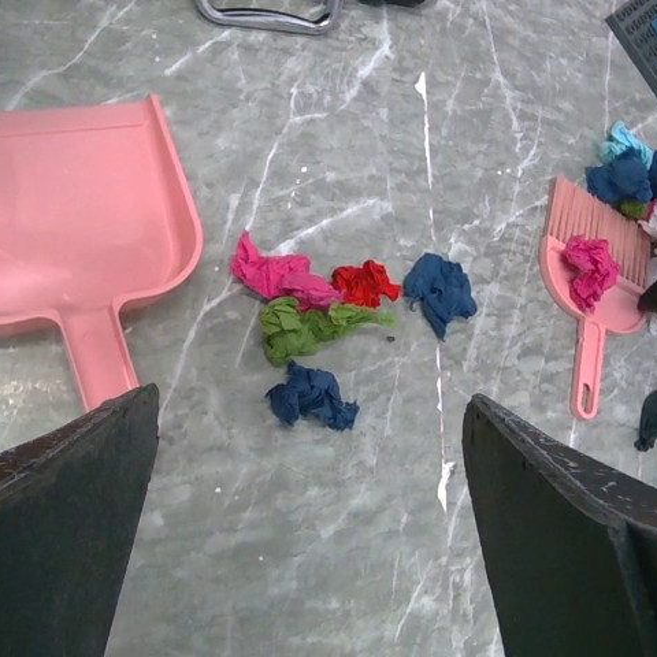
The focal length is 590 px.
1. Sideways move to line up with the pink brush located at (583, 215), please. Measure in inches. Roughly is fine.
Looks like 9 in right.
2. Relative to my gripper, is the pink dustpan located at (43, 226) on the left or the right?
The answer is left.
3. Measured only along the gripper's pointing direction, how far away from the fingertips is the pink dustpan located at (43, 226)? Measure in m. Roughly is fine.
0.16 m in the pointing direction.
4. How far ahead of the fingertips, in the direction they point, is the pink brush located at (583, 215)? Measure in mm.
Roughly 315 mm.
